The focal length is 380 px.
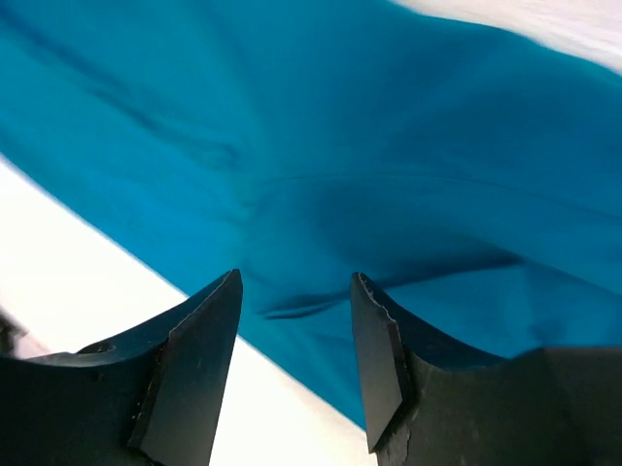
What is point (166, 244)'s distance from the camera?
26.3 cm

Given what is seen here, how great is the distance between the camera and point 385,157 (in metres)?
0.18

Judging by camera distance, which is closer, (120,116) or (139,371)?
(139,371)

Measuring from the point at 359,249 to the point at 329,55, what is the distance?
95 mm

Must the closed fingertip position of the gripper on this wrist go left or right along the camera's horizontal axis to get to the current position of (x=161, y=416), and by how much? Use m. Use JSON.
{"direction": "left", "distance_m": 0.022}

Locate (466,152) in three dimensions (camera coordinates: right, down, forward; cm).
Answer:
(6.7, -3.7, 16.4)

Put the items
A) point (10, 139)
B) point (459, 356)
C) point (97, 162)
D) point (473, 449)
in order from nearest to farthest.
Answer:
point (473, 449)
point (459, 356)
point (97, 162)
point (10, 139)

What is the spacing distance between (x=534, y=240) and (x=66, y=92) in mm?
306

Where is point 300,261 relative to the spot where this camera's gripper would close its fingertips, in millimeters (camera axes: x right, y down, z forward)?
(0, -4, 66)

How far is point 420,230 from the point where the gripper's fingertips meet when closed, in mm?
70

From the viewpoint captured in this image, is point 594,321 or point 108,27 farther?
point 108,27

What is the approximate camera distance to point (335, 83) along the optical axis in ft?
0.59

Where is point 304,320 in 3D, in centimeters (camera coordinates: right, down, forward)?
(-0.4, 4.9, 22.6)

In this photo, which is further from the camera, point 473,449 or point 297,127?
point 297,127

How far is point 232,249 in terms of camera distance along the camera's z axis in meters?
0.23

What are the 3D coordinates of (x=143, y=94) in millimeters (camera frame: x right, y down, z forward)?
(-104, -90, 235)

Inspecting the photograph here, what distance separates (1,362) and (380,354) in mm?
70

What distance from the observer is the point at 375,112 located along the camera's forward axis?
0.574 ft

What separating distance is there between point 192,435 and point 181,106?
191mm

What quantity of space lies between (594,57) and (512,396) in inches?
6.09

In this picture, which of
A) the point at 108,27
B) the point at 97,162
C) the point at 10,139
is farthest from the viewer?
the point at 10,139

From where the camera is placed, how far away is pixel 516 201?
0.528ft

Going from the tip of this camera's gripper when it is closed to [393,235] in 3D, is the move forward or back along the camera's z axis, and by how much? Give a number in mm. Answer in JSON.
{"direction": "forward", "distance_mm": 39}

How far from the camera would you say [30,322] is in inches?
15.43

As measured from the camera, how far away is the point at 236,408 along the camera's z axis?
0.930 feet

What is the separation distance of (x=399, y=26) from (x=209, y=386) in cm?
15.7

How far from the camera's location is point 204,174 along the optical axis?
0.757ft
